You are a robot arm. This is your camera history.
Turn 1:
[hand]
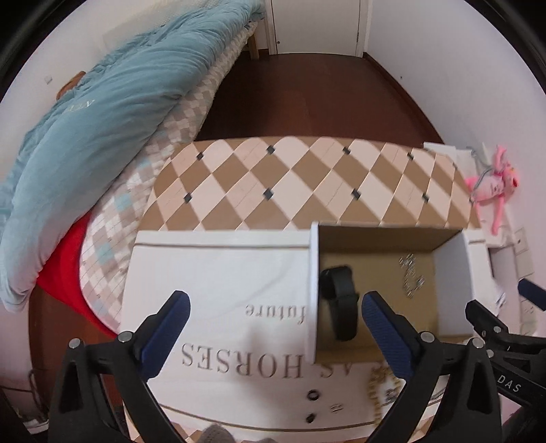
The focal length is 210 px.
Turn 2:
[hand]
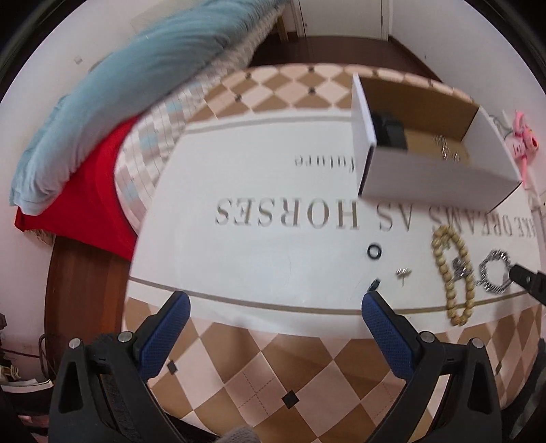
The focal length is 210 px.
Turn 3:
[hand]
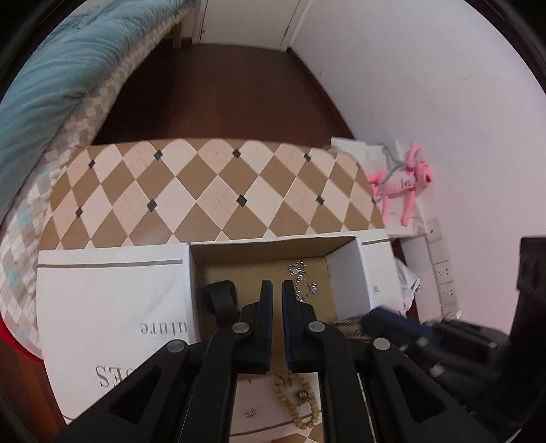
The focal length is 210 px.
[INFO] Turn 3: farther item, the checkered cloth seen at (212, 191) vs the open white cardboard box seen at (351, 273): The checkered cloth
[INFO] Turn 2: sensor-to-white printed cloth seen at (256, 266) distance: 18.6 cm
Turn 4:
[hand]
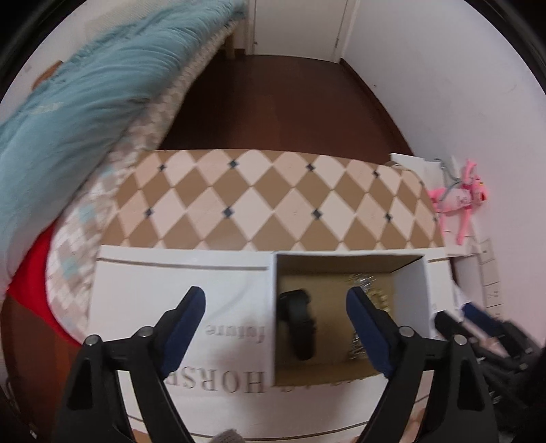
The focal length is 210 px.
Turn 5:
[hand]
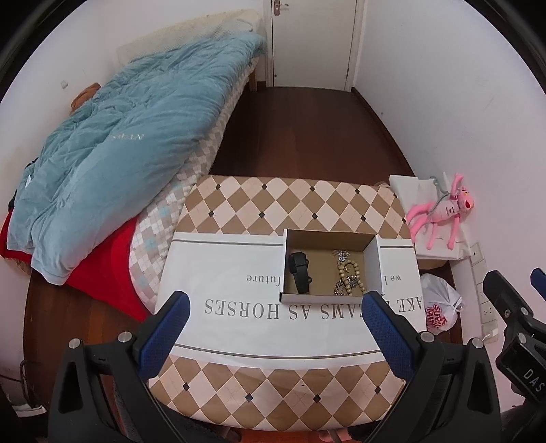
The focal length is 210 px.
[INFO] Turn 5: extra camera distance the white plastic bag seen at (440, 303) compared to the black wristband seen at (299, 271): 24.5 cm
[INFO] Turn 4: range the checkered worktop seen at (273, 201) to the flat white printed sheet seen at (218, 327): 18.0 cm
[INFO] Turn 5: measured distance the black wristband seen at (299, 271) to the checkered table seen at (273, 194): 22.5 cm
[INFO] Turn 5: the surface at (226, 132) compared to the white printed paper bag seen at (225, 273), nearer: The white printed paper bag seen at (225, 273)
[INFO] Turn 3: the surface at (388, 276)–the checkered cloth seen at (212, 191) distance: 30.5 cm
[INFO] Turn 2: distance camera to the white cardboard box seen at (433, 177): 13.4 cm
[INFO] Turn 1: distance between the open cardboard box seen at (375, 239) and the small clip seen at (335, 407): 19.6 cm
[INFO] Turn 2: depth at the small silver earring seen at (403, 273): 15.6 cm
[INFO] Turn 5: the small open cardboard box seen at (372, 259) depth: 37.5 cm
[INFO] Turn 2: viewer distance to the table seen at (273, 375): 14.7 cm
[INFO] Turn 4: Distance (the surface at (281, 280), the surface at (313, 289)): 4.0 cm
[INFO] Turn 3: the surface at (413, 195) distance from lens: 69.4 cm
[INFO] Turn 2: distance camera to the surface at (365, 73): 27.3 cm
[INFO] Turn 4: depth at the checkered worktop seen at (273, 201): 28.9 cm
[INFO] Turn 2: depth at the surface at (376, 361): 13.4 cm
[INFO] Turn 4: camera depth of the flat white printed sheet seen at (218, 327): 21.7 cm
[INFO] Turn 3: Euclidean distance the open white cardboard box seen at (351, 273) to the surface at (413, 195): 68.7 cm
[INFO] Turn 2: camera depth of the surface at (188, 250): 20.6 cm
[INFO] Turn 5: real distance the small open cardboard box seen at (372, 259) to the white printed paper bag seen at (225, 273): 29.3 cm
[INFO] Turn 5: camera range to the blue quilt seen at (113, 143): 37.1 cm
